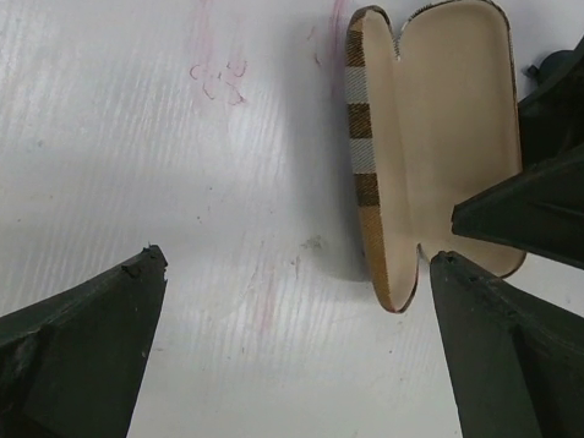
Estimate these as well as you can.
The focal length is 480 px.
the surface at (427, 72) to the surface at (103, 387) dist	21.7 centimetres.
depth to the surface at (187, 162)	23.2 centimetres.
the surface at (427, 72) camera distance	25.3 centimetres.
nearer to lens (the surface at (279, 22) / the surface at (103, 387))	The surface at (103, 387).
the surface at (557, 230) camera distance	20.7 centimetres.
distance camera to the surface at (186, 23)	22.2 centimetres.
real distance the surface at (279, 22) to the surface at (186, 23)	4.8 centimetres.
